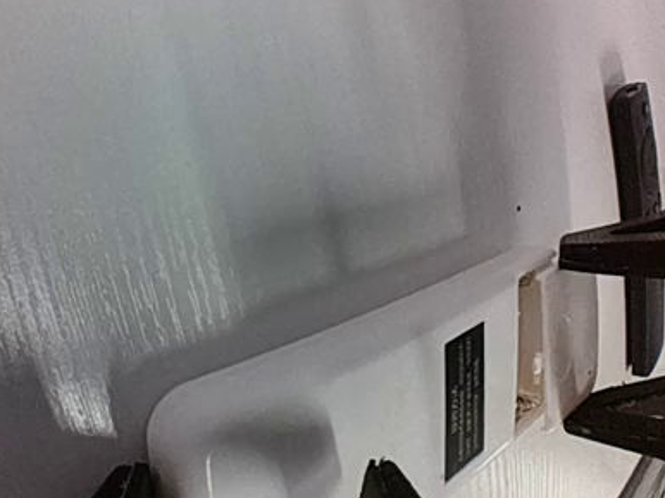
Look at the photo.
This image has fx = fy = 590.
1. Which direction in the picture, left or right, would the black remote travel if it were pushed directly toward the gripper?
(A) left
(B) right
A
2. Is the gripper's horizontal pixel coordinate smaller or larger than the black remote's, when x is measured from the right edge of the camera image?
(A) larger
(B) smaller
A
